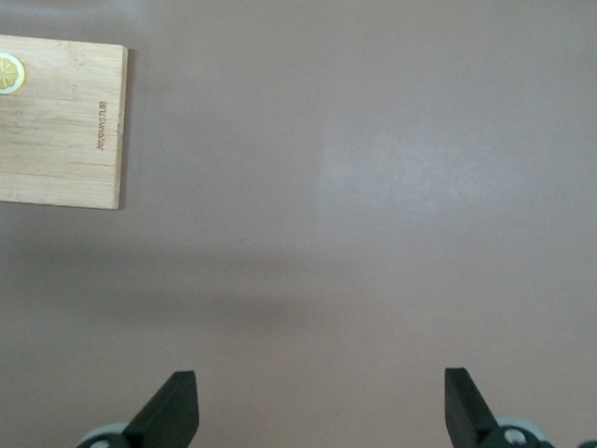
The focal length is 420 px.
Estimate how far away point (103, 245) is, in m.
0.63
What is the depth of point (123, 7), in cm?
61.6
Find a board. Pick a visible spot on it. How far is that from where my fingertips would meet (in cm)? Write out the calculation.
Where the fingertips would meet: at (322, 373), depth ≈ 16.4 cm
Board: at (61, 87), depth ≈ 60.1 cm
Ahead = object depth - fingertip depth = 60.1 - 16.4 = 43.7 cm
Right of the fingertips ≈ -40.6 cm
Down from the fingertips ≈ -25.1 cm
Total distance = √(ahead² + right² + down²) = √(43.7² + (-40.6)² + (-25.1)²) = 64.7 cm
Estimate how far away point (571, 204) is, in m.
0.63
